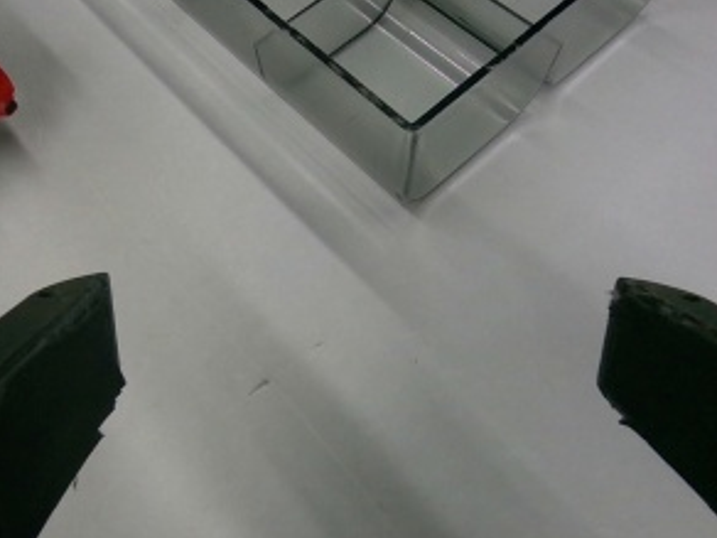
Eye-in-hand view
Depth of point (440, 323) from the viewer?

about 14.8 cm

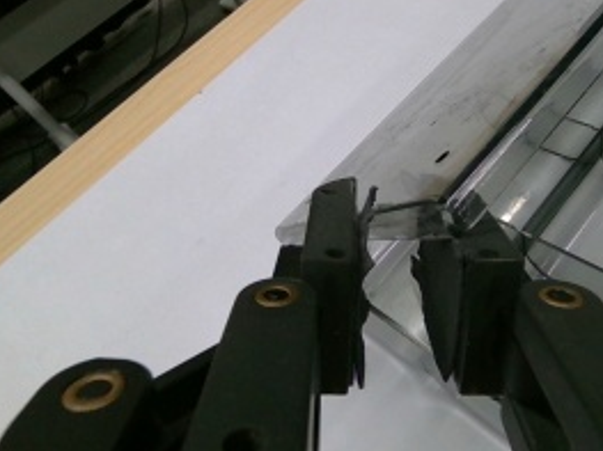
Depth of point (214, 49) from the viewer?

about 43.5 cm

